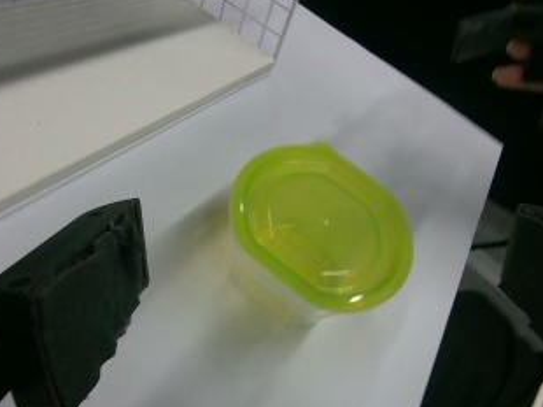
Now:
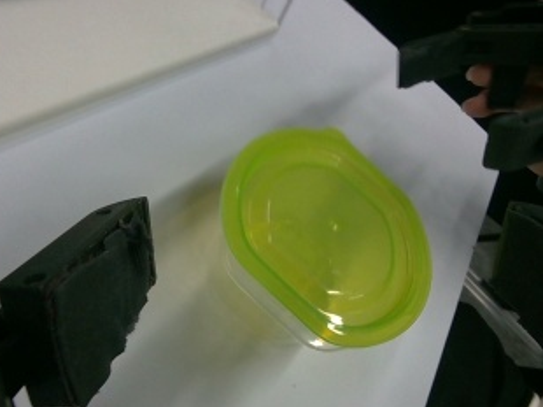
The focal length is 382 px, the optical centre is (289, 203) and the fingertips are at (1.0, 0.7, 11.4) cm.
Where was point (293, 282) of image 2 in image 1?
[295, 269]
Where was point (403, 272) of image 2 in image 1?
[389, 250]
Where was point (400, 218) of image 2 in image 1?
[383, 208]
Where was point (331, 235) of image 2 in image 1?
[324, 228]
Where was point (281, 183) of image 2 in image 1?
[278, 191]
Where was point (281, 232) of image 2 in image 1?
[281, 229]
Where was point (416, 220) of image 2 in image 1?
[397, 208]
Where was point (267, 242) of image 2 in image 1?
[270, 238]
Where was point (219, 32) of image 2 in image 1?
[223, 74]
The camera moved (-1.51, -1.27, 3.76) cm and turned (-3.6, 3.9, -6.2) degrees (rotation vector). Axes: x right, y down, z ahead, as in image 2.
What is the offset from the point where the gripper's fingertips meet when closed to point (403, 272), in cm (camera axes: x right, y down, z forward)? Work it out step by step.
In image 1: (389, 250)
Lens distortion: small
With the camera's turn undone = (389, 250) rotated by (3.6, -3.9, 6.2) degrees = (357, 234)
Shift in x = 357 - 403 = -46 px
Pixels from centre = 357 - 289 = 68 px
Depth = (focal length * move right - pixels from centre * move ahead) / shift = (382 * (-1.51) - 68 * 3.76) / (-46) = (-576.82 - 255.68) / (-46) = -832.5 / (-46) = 18.1 cm
Right of the camera = (x - centre x) * depth / focal length = (403 - 289) * 18.1 / 382 = 5.4 cm
Down from the camera = (y - centre y) * depth / focal length = (272 - 203) * 18.1 / 382 = 3.3 cm
Offset = (right, down, depth) - fingertips = (5.4, 3.3, 18.1) - (1.0, 0.7, 11.4) = (4.4, 2.6, 6.7) cm
Is that point where the fingertips would close? no
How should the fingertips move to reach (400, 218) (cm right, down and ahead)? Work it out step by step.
In image 1: (383, 208)
Lens distortion: small
With the camera's turn undone = (383, 208) rotated by (3.6, -3.9, 6.2) degrees = (356, 193)
Shift in x = 356 - 400 = -44 px
Pixels from centre = 356 - 289 = 67 px
Depth = (focal length * move right - pixels from centre * move ahead) / shift = (382 * (-1.51) - 67 * 3.76) / (-44) = (-576.82 - 251.92) / (-44) = -828.74 / (-44) = 18.8 cm
Right of the camera = (x - centre x) * depth / focal length = (400 - 289) * 18.8 / 382 = 5.5 cm
Down from the camera = (y - centre y) * depth / focal length = (218 - 203) * 18.8 / 382 = 0.7 cm
Offset = (right, down, depth) - fingertips = (5.5, 0.7, 18.8) - (1.0, 0.7, 11.4) = (4.5, 0.0, 7.4) cm
Is that point where the fingertips would close? no
